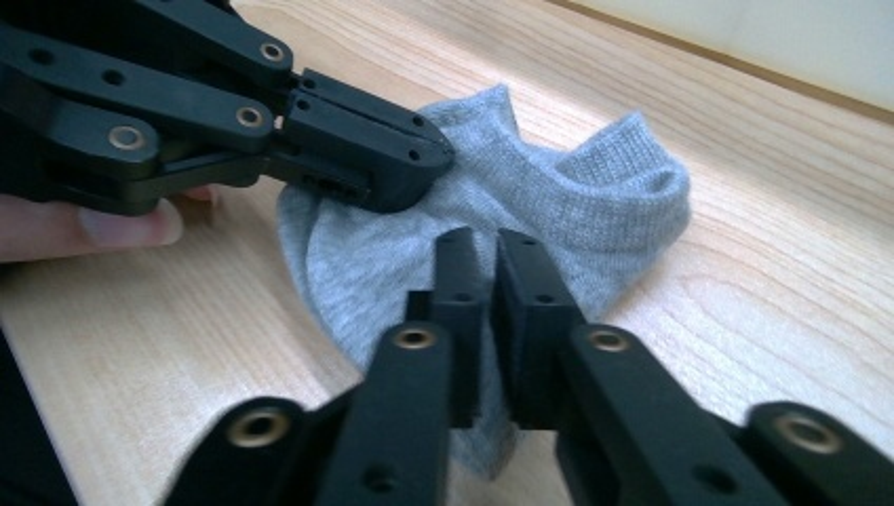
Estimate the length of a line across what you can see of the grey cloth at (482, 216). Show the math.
Real span ≈ 8.6 cm
Edges: (286, 257), (685, 174)
Span in pixels = √((685 − 286)² + (257 − 174)²) = 408 px
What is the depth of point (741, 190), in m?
0.127
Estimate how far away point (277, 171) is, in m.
0.103
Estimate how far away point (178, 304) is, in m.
0.131
